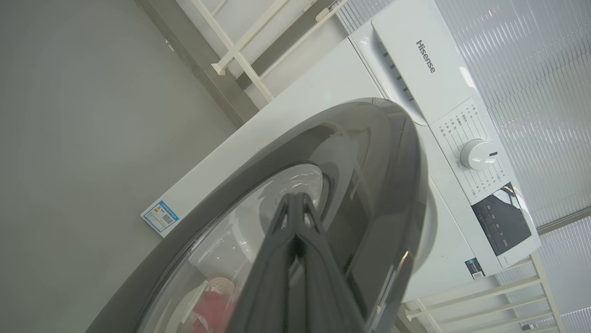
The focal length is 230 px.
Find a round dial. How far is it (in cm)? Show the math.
Position in the image: (479, 151)
Opposite edges: (474, 169), (483, 140)
Size in pixels = sqrt((483 - 474)**2 + (169 - 140)**2) = 30 px
True size ~ 5.0 cm
Distance from the camera = focal length * true size / size in pixels = 230 * 5.0 / 30 = 38.3 cm
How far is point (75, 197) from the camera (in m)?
0.514
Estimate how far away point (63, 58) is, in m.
0.597
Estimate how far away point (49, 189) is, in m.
0.478
